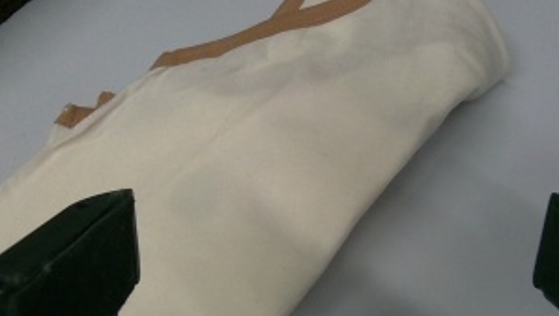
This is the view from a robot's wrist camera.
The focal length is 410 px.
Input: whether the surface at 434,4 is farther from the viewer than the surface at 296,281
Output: yes
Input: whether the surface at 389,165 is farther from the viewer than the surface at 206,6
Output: no
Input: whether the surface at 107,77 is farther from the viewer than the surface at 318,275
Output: yes
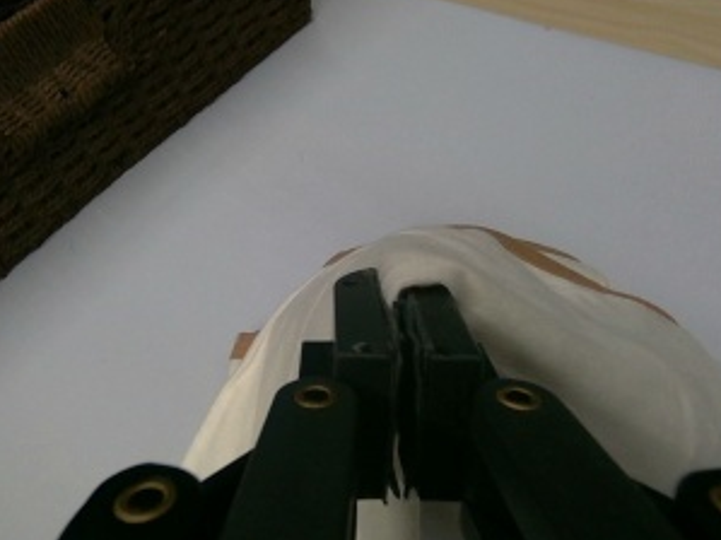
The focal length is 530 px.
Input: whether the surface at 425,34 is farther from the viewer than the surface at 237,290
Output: yes
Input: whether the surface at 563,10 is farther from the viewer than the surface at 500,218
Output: yes
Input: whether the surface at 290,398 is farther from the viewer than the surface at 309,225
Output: no
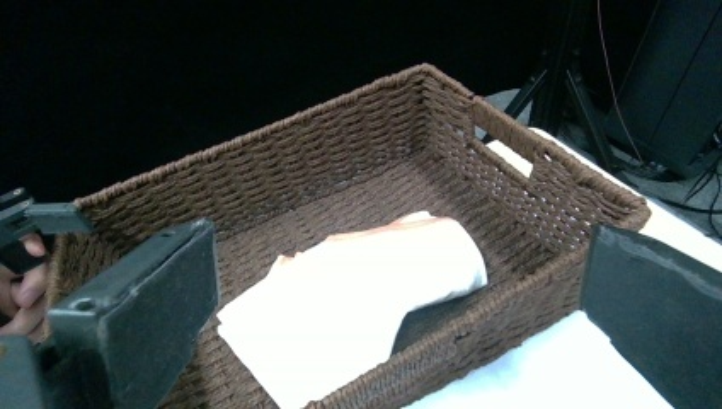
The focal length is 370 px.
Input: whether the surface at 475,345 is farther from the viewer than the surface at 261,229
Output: no
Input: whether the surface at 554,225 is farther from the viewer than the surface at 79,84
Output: no
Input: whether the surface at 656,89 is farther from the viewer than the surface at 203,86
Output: yes
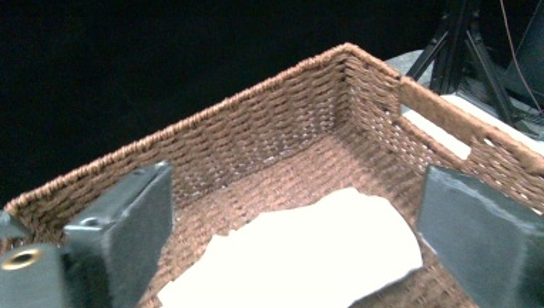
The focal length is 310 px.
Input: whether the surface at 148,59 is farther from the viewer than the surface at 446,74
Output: no
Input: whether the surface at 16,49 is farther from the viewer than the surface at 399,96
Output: yes
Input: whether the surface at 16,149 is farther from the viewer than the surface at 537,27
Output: no
